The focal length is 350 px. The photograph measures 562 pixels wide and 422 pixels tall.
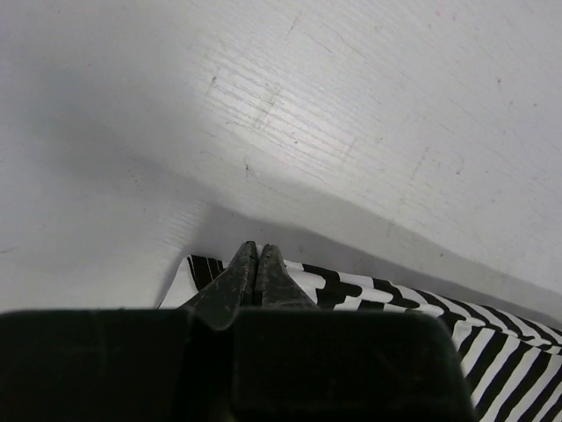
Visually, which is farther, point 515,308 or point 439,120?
point 515,308

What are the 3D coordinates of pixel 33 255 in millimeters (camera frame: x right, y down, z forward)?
(-128, 22, 181)

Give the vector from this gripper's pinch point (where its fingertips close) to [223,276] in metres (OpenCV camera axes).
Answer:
(-0.010, 0.002, -0.044)

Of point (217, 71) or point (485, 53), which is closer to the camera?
point (217, 71)

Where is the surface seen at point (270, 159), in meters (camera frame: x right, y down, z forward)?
(-0.002, -0.031, 0.196)

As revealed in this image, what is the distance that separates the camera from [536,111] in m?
0.232

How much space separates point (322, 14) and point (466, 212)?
16.8cm

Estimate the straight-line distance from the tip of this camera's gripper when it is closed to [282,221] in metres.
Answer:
0.064

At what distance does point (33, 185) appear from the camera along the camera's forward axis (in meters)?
0.170

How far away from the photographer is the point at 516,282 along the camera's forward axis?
0.944 ft

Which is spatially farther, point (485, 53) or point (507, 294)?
point (507, 294)

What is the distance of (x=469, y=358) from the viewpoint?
302mm

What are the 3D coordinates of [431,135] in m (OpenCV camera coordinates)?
(0.100, -0.050, 0.217)

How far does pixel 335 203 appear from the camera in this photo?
8.54 inches

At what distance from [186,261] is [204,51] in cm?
11.5

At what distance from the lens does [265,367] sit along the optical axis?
3.2cm

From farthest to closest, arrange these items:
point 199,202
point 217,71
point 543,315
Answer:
point 543,315 > point 199,202 > point 217,71

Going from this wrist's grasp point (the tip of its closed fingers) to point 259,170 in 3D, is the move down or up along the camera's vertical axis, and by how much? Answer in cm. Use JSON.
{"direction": "up", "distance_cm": 4.1}

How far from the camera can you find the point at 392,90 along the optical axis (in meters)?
0.200

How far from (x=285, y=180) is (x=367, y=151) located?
0.054 m

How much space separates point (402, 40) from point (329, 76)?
47 millimetres

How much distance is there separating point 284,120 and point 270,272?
10.9 cm

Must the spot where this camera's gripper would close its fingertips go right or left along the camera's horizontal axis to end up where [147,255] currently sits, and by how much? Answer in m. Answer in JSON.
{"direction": "left", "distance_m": 0.067}

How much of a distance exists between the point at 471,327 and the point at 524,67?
19.9 centimetres

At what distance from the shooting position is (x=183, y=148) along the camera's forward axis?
182 millimetres

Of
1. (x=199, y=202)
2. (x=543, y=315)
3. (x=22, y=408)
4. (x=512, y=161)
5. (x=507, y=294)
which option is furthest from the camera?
(x=543, y=315)

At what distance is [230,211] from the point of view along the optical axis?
0.201m
